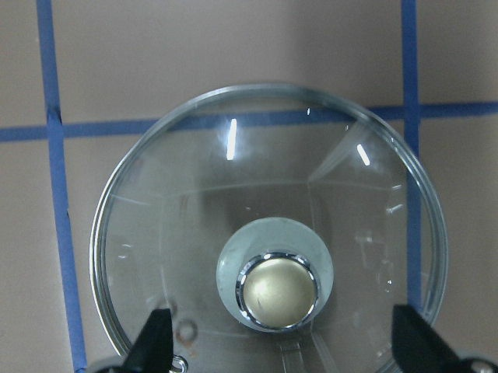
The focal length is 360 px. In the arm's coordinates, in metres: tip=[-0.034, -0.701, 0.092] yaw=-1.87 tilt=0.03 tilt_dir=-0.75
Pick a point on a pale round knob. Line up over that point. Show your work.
Pale round knob: pixel (278, 291)
Where the gripper would land: (274, 296)
Offset right in the image ≈ 0.002 m
Offset up in the image ≈ 0.003 m
Image right, in the arm's axes = (cos(yaw), sin(yaw)) = (cos(-1.87), sin(-1.87)) = (-0.295, -0.956)
Image up, in the arm's axes = (-sin(yaw), cos(yaw)) = (0.956, -0.295)
Move = offset right × image right + offset up × image up = 0.002 × (-0.295, -0.956) + 0.003 × (0.956, -0.295) = (0.002, -0.003) m
New position = tip + move = (-0.034, -0.701) + (0.002, -0.003) = (-0.032, -0.704) m
Length of the move = √(0.002² + (-0.003)²) = 0.004 m
Lined up already (within 0.02 m)? 0.004 < 0.02, so yes
